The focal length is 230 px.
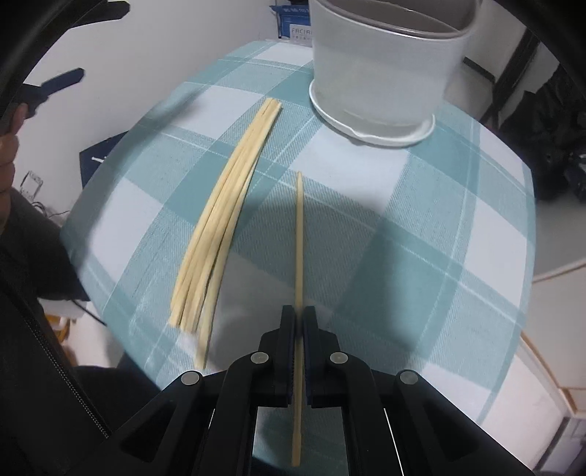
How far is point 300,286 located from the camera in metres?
0.14

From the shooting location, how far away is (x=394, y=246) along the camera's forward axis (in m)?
0.14

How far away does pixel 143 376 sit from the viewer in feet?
0.39

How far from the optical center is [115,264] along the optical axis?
140mm

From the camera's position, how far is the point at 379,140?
0.15m

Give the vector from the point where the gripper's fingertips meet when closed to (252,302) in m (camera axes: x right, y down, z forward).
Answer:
(-0.029, -0.007, 0.003)

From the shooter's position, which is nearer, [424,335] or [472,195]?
[424,335]

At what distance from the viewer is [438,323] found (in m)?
0.12

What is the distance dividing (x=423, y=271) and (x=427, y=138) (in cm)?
13.0

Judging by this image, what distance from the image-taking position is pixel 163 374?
119mm

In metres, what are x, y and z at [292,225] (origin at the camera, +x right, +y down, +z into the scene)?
(-0.005, -0.019, 0.145)

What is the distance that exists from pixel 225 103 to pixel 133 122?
2.800ft

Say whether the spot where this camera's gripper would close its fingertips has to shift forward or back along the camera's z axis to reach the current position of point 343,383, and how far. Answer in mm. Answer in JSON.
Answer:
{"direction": "back", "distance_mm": 63}

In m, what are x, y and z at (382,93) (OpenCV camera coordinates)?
(0.054, -0.104, 0.112)

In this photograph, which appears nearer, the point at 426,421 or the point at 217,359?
the point at 426,421

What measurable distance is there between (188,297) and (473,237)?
21.3 cm

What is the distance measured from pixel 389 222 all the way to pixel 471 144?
156 mm

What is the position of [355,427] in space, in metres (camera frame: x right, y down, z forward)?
(0.015, 0.045, 0.045)

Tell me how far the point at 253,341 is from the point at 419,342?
10.5cm

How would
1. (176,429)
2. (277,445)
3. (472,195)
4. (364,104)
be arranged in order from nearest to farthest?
1. (176,429)
2. (277,445)
3. (364,104)
4. (472,195)

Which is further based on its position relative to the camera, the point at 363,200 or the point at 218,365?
the point at 363,200

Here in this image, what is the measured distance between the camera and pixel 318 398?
0.06 metres

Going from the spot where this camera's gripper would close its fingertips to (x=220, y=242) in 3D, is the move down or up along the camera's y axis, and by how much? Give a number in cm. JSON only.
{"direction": "up", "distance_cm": 4.4}

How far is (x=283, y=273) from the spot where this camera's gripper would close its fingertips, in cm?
2.8

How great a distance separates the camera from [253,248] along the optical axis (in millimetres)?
142

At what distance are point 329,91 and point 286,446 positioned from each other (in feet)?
0.82

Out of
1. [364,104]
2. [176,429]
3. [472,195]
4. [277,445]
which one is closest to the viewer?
[176,429]
